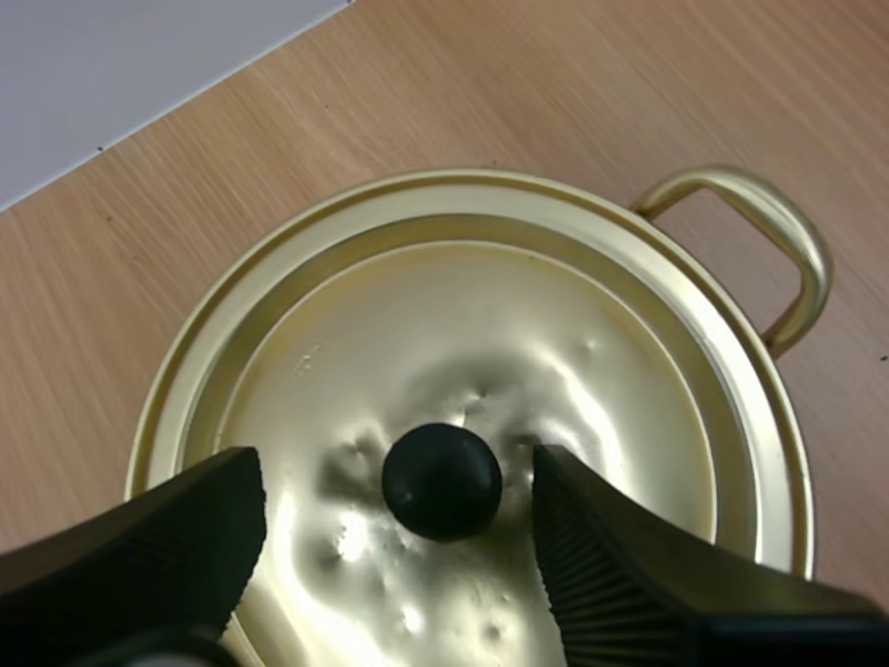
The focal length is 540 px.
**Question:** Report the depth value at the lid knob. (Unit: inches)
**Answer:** 4.2

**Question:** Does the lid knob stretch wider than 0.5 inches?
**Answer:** Yes.

